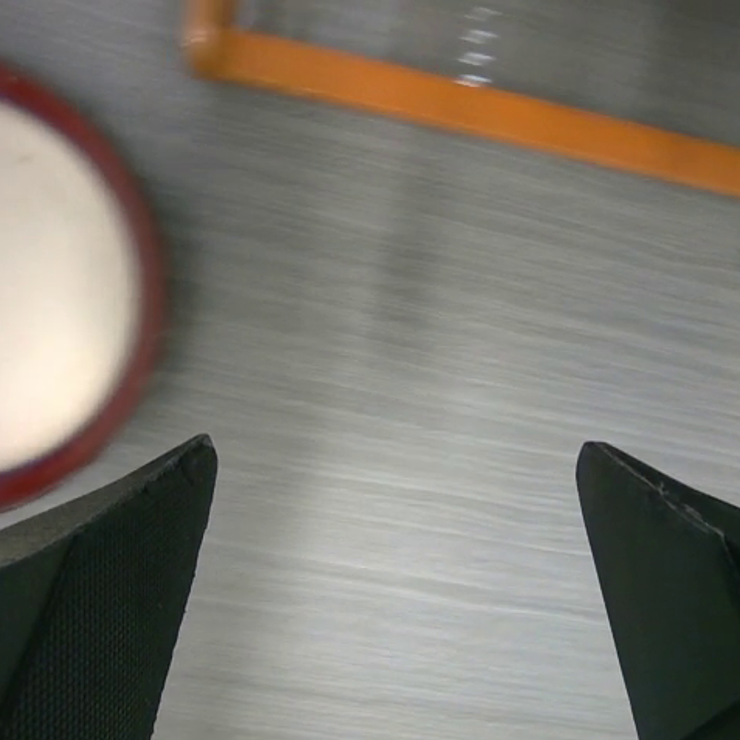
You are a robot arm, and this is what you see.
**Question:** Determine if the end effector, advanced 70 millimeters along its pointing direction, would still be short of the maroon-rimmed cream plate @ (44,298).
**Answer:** yes

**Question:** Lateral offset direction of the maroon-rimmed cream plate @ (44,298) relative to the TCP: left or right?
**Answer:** That's left.

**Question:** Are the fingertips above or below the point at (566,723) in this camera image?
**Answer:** In the camera image, the fingertips are above the point at (566,723).

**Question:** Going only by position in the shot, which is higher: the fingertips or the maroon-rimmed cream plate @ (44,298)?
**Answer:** In the shot, the maroon-rimmed cream plate @ (44,298) appears higher than the fingertips.

